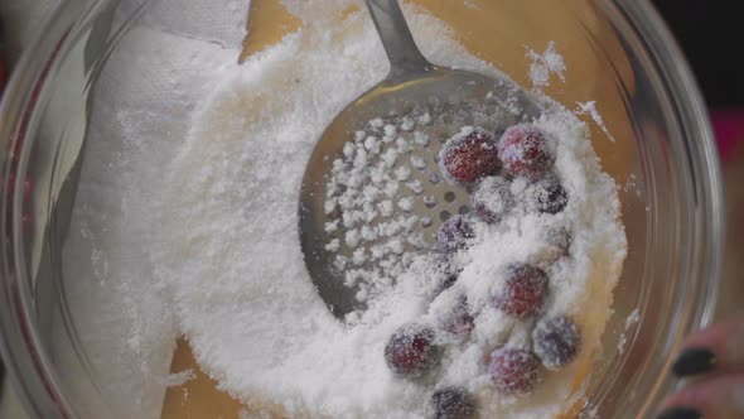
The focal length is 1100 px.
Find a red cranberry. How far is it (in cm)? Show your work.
Location: (521, 290)
Edge pixels: (506, 313), (536, 268)
Apparent size = √((536 − 506)² + (313 − 268)²) = 54 px
Physical size ≈ 1.5 cm
Distance from the camera = focal length × physical size ÷ apparent size = 1100 × 1.5 ÷ 54 = 30.6 cm
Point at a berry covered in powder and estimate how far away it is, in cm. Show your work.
Location: (469, 155)
Edge pixels: (441, 172), (494, 140)
Apparent size = √((494 − 441)² + (172 − 140)²) = 62 px
Physical size ≈ 1.7 cm
Distance from the camera = focal length × physical size ÷ apparent size = 1100 × 1.7 ÷ 62 = 30.2 cm
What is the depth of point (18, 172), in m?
0.306
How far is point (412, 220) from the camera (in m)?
0.315
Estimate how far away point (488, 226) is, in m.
0.309
